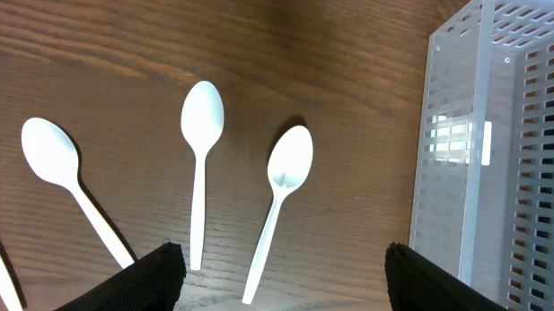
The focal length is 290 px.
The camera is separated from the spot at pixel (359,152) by 11.2 in.
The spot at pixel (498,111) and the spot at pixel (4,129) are 18.4 in apart.
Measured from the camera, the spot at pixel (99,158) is 10.1 in away.
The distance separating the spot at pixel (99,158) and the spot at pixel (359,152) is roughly 9.4 in.
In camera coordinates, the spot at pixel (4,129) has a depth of 9.8 in.
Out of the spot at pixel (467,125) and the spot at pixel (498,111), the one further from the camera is the spot at pixel (498,111).
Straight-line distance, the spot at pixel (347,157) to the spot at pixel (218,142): 4.8 in.
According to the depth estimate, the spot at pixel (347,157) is 11.1 in from the camera.
